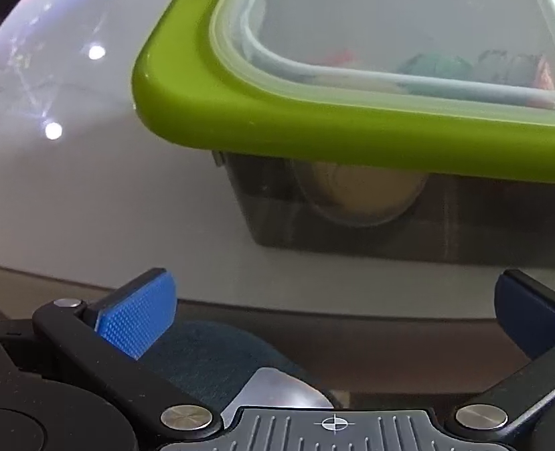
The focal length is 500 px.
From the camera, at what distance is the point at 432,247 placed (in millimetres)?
302

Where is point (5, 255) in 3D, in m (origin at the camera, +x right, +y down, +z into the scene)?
(-0.210, 0.029, 0.346)

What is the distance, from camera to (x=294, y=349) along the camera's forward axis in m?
0.33

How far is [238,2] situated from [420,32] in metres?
0.09

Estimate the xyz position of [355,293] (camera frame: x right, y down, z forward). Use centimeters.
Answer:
(4.8, 4.3, 30.9)

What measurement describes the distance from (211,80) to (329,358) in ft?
0.69

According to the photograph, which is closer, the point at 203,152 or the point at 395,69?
the point at 395,69

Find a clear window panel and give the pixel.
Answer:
(399, 11)

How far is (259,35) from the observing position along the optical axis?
0.669 feet

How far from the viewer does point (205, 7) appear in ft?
0.73

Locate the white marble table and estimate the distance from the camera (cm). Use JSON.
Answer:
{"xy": [17, 138], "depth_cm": 40.8}

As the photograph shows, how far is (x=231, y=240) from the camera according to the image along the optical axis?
33.8cm

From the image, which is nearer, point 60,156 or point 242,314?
point 242,314

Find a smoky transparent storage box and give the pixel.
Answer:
(439, 218)

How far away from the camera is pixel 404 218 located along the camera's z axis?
0.28 meters

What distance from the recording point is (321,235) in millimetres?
308

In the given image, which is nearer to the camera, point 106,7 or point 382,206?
point 382,206

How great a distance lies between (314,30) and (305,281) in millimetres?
164

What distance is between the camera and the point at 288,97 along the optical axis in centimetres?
18.4

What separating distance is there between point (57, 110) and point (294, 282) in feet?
0.90
